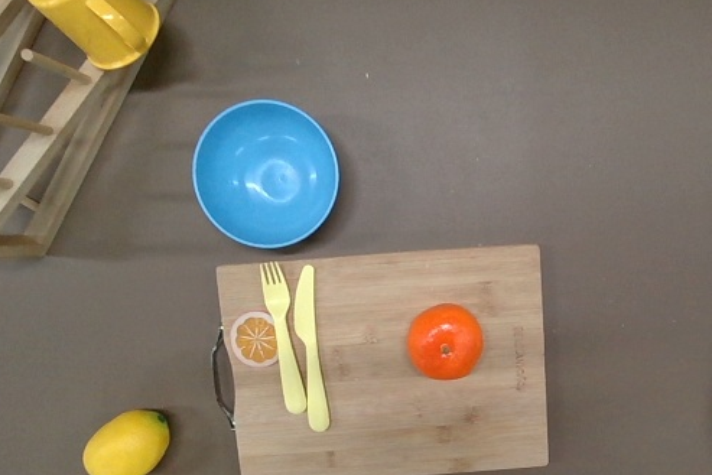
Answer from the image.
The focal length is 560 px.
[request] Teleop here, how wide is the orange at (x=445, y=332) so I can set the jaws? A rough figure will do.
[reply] Approximately 7 centimetres.
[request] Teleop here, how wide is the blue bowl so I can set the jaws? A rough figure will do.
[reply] Approximately 13 centimetres.
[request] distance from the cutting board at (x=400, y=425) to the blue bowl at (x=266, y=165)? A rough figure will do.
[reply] Approximately 30 centimetres.
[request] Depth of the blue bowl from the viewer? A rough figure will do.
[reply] Approximately 55 centimetres.
